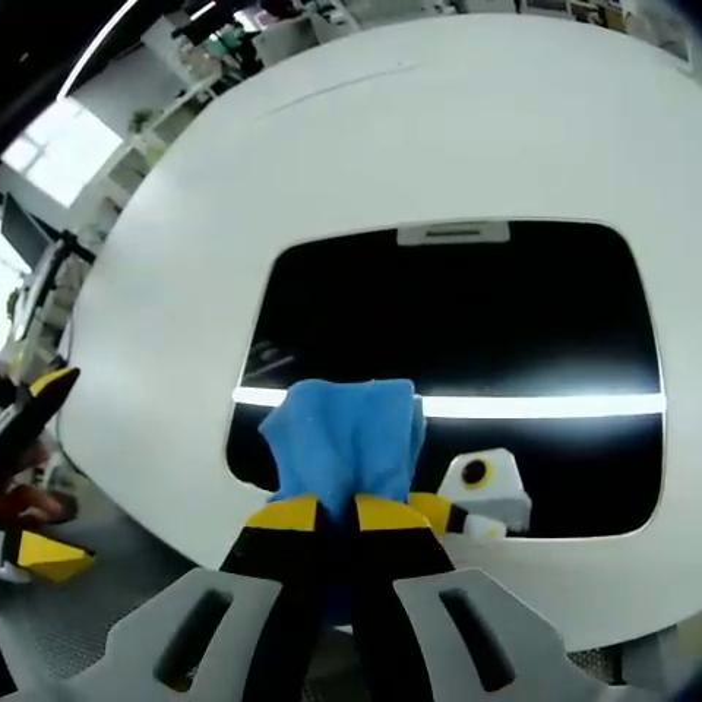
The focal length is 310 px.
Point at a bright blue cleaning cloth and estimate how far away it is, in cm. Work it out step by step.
Position in the image: (348, 439)
Endpoints: (272, 451), (419, 451)
Size in the image = 419 - 272 = 147 px
Actual size ≈ 5.8 cm
Depth = focal length · actual size / size in the image = 310 · 5.8 / 147 = 12.2 cm
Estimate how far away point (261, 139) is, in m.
0.35
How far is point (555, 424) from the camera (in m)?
0.10
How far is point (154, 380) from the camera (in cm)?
24.4
